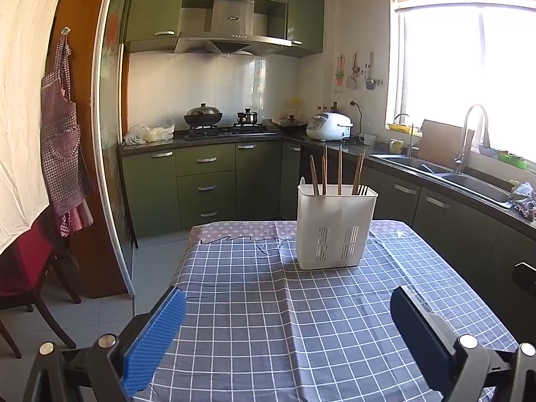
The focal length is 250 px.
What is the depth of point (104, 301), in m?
1.168
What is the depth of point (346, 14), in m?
1.650
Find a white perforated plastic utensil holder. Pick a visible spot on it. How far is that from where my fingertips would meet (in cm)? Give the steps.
Where the fingertips would meet: pixel (286, 285), depth ~ 13.1 cm
White perforated plastic utensil holder: pixel (333, 226), depth ~ 44.7 cm
Ahead = object depth - fingertip depth = 44.7 - 13.1 = 31.6 cm
Right of the fingertips ~ 8.3 cm
Down from the fingertips ~ -2.4 cm
Straight-line distance = sqrt(ahead**2 + right**2 + down**2) = sqrt(31.6**2 + 8.3**2 + (-2.4)**2) = 32.8 cm
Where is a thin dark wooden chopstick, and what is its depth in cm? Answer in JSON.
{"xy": [315, 182], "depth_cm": 40.7}
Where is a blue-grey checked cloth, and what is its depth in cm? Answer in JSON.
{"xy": [288, 370], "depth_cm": 27.9}
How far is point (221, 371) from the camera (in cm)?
27.0
